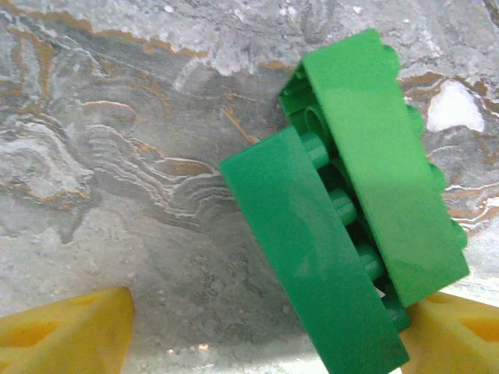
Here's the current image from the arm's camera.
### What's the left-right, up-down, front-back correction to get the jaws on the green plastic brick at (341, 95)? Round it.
Right by 2 cm / up by 6 cm / forward by 0 cm

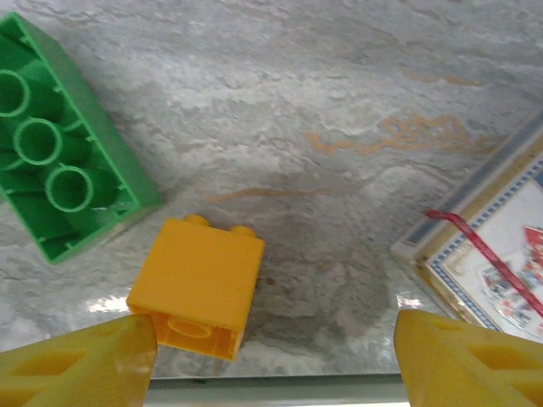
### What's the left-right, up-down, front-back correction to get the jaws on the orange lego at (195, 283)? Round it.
Left by 2 cm / up by 1 cm / forward by 0 cm

